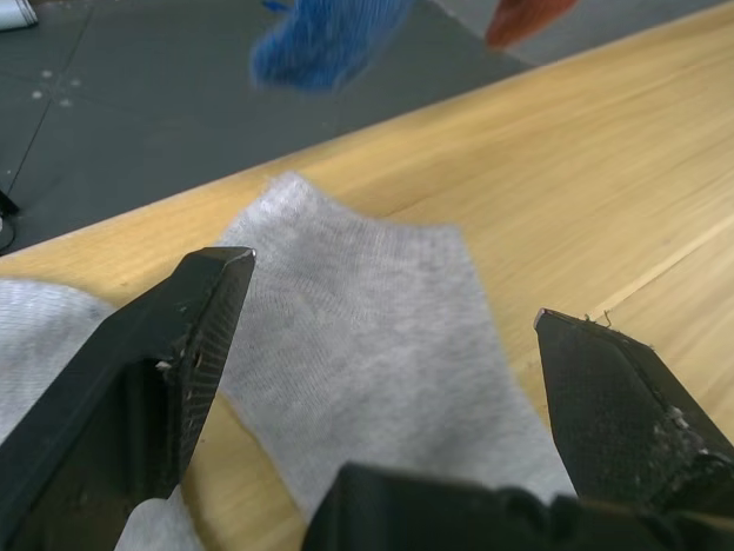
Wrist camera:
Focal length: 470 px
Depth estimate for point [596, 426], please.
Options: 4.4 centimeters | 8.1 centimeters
8.1 centimeters
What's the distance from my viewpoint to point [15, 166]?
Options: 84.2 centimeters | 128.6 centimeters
84.2 centimeters
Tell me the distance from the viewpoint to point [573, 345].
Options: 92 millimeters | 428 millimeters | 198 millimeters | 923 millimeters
92 millimeters
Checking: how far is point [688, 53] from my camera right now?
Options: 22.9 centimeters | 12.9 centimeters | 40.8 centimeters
22.9 centimeters
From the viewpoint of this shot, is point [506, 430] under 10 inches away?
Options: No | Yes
Yes
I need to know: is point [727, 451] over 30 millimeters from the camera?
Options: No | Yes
Yes
